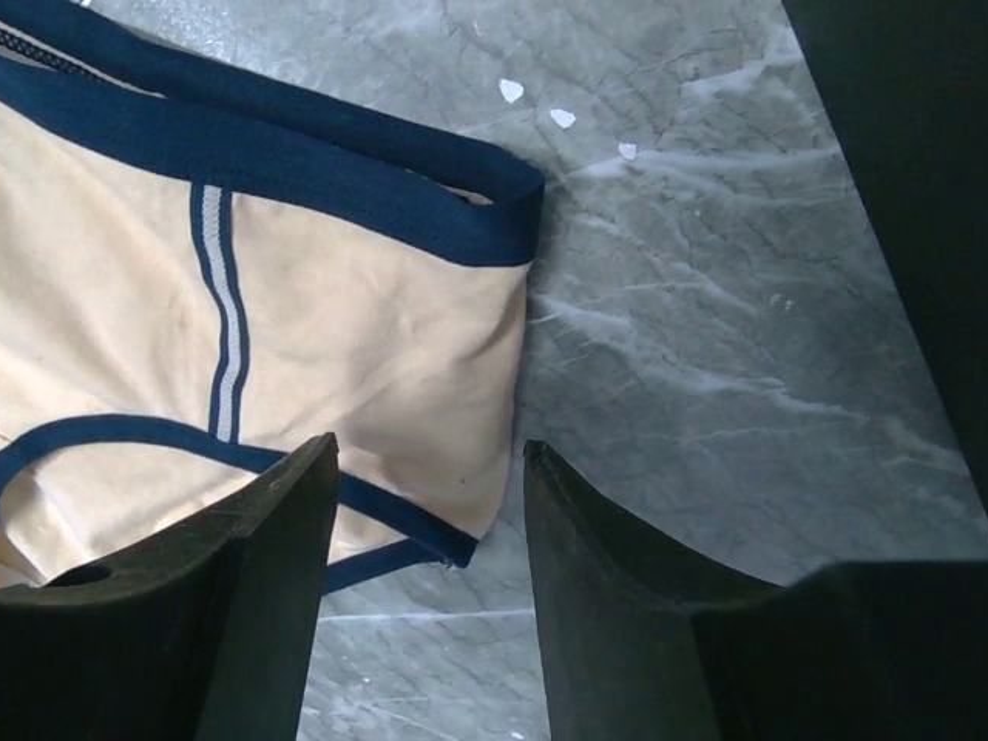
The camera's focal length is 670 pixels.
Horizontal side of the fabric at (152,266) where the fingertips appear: right
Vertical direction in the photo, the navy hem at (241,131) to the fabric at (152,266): down.
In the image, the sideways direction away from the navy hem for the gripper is right.
